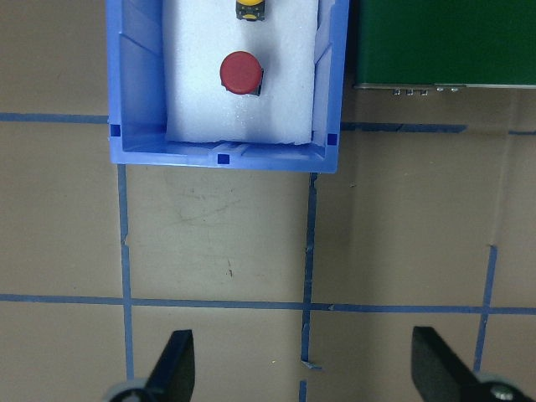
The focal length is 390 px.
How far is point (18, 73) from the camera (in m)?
0.454
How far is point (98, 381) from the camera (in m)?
0.537
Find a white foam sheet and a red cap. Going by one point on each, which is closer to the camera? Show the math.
White foam sheet: at (203, 33), depth ≈ 42.0 cm
Red cap: at (240, 71), depth ≈ 35.7 cm
Comparison: 35.7 < 42.0
Closer: red cap
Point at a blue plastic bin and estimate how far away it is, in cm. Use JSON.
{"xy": [136, 91], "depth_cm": 36.2}
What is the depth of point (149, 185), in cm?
48.1
